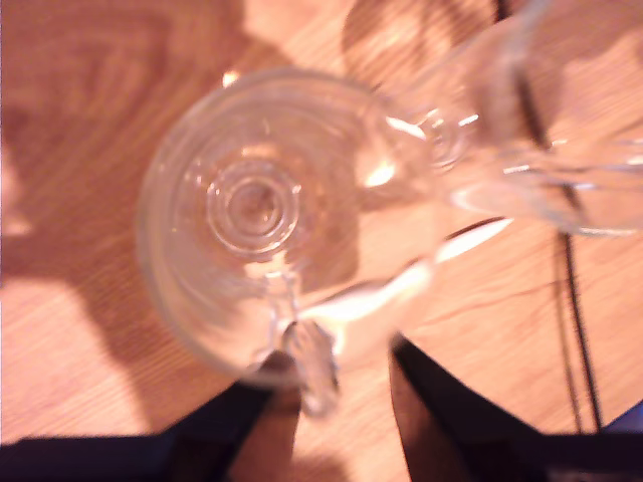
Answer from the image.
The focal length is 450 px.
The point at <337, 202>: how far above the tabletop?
0.0 cm

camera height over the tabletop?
20.1 cm

